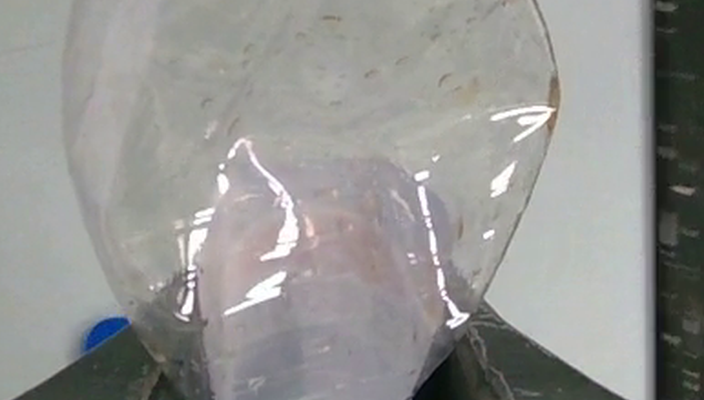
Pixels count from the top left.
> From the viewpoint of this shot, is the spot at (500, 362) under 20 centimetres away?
Yes
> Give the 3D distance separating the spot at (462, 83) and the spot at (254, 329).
37 millimetres
